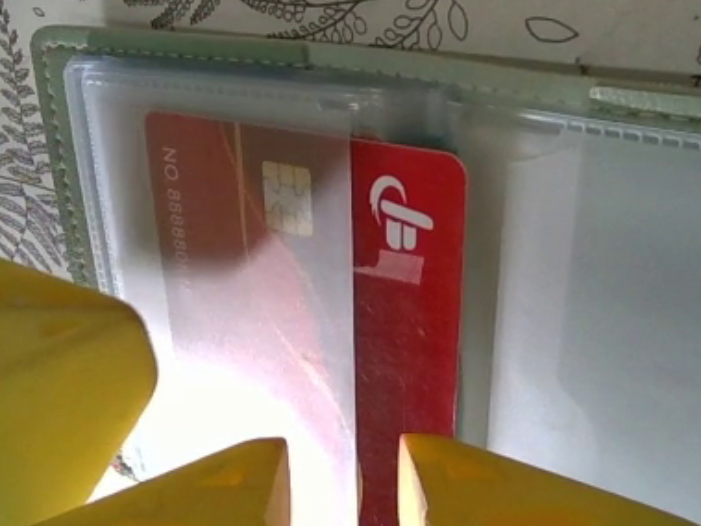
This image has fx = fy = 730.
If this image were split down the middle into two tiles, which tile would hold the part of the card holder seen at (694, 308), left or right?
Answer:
right
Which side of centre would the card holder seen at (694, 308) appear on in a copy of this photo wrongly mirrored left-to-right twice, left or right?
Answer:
right
